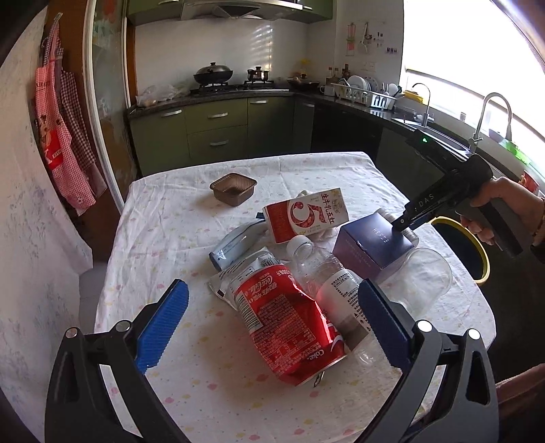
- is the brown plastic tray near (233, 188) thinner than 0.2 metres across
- yes
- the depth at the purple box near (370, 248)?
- The purple box near (370, 248) sits about 22.4 centimetres away.
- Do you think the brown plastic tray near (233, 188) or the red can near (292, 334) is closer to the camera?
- The nearer one is the red can.
